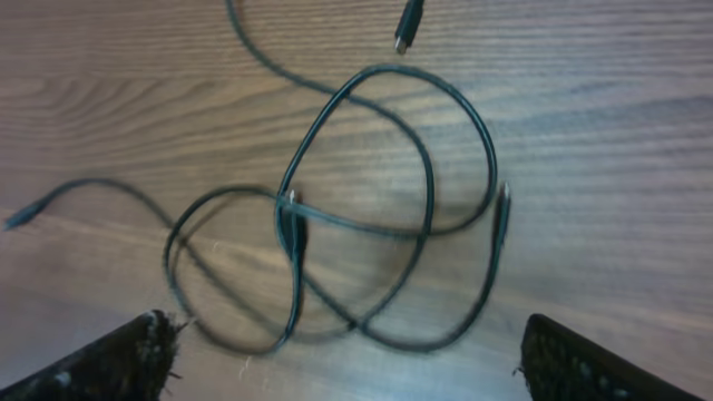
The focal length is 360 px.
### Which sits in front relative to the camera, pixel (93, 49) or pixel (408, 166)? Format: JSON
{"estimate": "pixel (408, 166)"}

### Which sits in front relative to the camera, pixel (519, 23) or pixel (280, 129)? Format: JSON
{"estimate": "pixel (519, 23)"}

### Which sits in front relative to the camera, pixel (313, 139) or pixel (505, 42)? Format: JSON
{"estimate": "pixel (505, 42)"}

